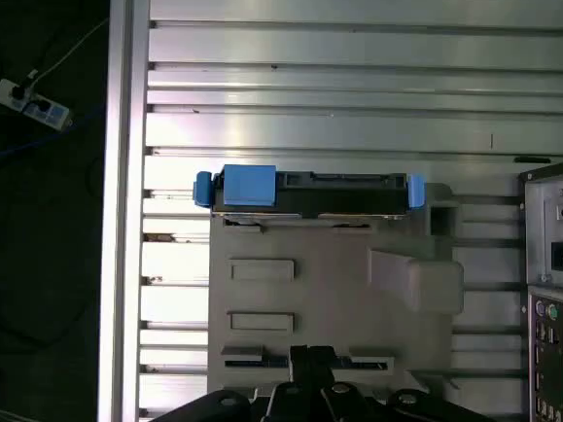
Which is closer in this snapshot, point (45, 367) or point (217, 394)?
point (217, 394)

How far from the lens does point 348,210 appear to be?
19.7cm

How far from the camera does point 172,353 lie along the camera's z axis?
34.7 centimetres

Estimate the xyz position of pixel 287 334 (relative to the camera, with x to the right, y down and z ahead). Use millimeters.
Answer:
(5, 105, 329)

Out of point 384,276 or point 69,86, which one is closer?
point 384,276

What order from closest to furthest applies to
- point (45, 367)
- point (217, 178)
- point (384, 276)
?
point (217, 178)
point (384, 276)
point (45, 367)

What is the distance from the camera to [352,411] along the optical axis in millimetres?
99

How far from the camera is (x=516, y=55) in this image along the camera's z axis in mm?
356

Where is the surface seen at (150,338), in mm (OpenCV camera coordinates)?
(-119, 116, 347)

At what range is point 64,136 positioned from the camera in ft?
3.869

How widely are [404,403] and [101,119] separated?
1.269m

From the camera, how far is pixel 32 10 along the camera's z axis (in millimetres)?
1193

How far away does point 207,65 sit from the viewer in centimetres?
36.1

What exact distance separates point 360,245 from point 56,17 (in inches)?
51.37

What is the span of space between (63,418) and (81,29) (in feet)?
3.895

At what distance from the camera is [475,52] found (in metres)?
0.356

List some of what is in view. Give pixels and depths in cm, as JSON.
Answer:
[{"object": "disk", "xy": [312, 195], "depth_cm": 19.7}, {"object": "grey holder", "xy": [334, 299], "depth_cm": 33.8}]

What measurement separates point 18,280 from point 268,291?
1.146m
